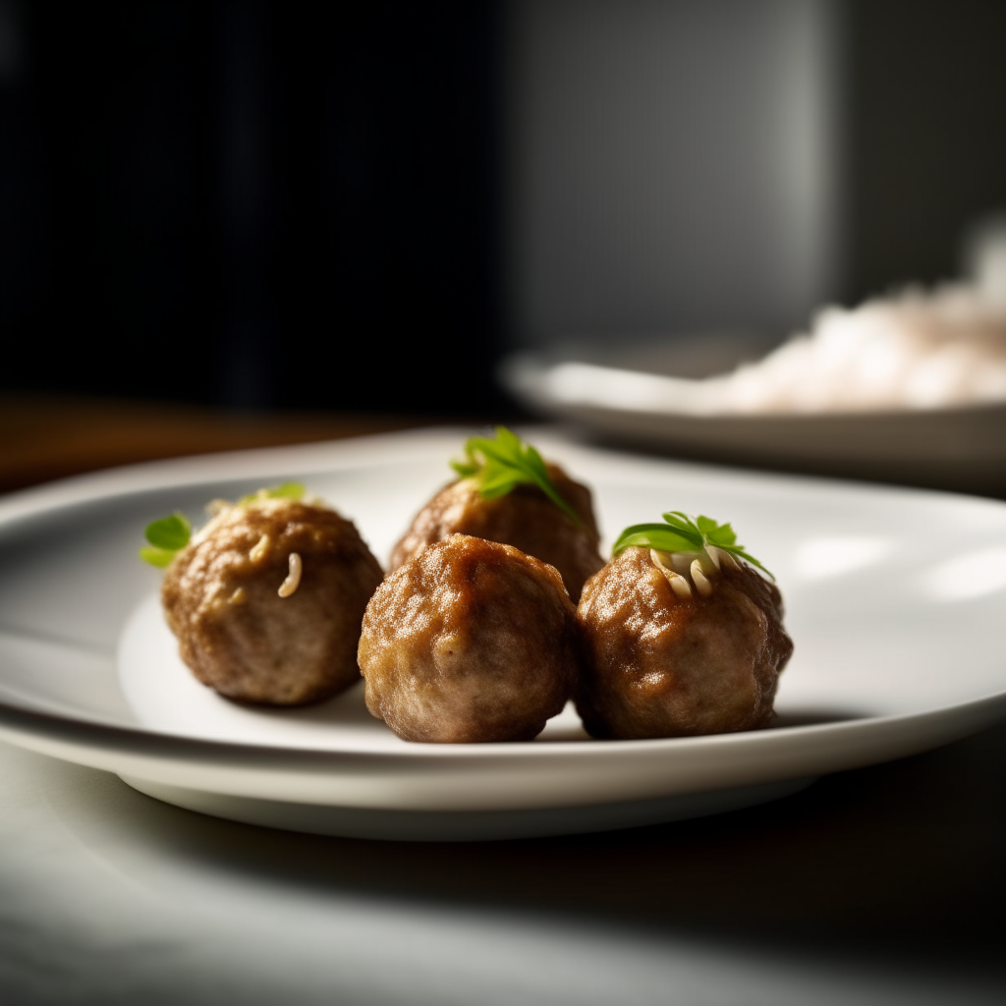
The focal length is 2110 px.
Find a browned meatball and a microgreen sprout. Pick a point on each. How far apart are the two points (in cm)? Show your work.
Browned meatball: pixel (470, 644), depth: about 38.5 cm
Microgreen sprout: pixel (684, 536), depth: about 40.6 cm
Difference in the image plane: about 4.5 cm
Depth difference = 40.6 - 38.5 = 2.1 cm
Total distance = sqrt(difference in the image plane^2 + depth difference^2) = sqrt(4.5^2 + 2.1^2) = 5.0 cm
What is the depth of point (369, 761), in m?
0.334
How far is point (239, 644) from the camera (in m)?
0.435
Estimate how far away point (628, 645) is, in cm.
39.3
